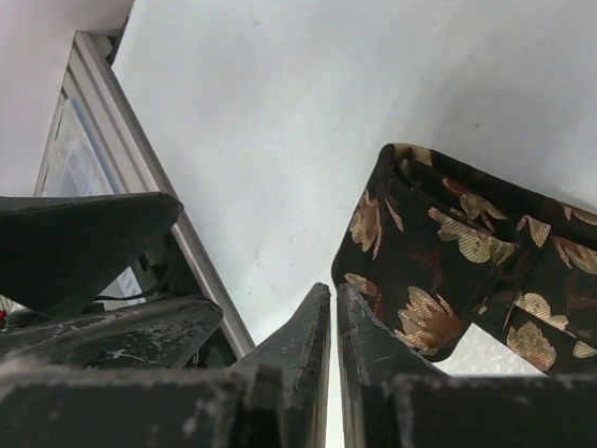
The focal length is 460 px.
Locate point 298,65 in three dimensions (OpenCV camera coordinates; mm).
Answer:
(1, -90, 267)

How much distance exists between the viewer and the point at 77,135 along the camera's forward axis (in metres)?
0.493

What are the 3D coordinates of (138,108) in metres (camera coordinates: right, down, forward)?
(-0.134, -0.097, 0.403)

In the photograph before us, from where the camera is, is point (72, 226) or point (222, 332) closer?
point (72, 226)

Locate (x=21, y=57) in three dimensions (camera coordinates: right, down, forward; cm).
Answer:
(-26.7, -16.1, 47.0)

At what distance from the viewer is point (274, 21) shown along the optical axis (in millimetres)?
277

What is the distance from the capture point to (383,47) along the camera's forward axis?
8.89 inches

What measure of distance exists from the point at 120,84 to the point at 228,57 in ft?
0.518

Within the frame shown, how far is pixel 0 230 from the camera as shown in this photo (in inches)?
7.46

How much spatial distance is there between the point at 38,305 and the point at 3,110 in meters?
0.389

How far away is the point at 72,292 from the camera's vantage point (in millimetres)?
213

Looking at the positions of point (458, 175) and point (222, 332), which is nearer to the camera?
point (458, 175)

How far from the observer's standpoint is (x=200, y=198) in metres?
0.355

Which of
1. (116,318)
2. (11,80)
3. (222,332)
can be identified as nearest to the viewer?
(116,318)

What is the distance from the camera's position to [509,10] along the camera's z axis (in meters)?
0.181

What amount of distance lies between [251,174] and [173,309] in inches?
6.98

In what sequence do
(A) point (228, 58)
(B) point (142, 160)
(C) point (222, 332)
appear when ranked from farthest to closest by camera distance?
(B) point (142, 160)
(C) point (222, 332)
(A) point (228, 58)

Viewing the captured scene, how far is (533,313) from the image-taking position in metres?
0.175

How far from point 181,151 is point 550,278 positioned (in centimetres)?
28.2

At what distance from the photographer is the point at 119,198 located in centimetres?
20.3

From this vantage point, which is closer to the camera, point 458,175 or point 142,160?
point 458,175

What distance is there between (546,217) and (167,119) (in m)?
0.294
